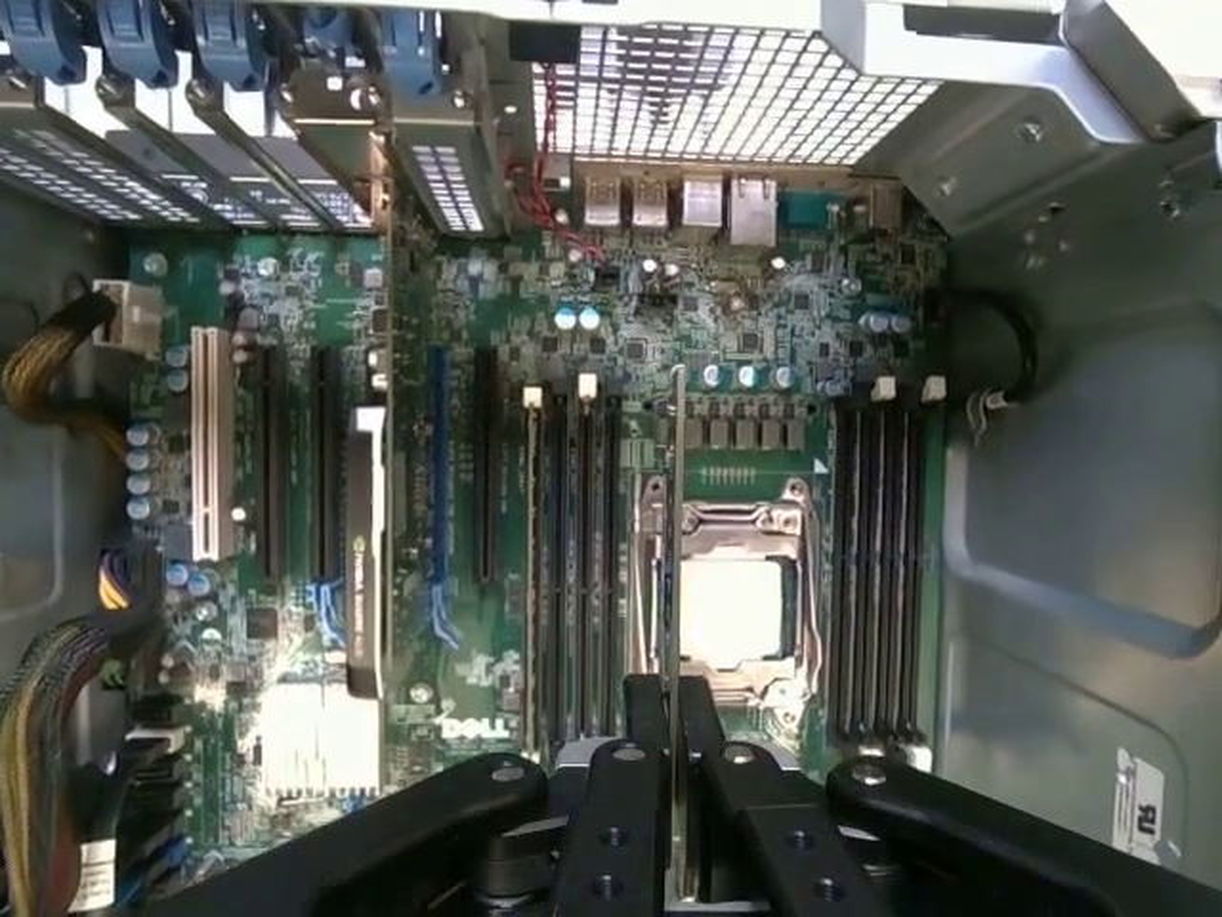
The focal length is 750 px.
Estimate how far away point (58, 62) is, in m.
0.17
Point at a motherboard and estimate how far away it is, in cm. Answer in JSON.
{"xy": [413, 449], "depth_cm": 25.0}
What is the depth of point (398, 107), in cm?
18.2
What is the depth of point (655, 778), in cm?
10.2
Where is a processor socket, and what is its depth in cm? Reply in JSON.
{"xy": [749, 564], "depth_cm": 29.8}
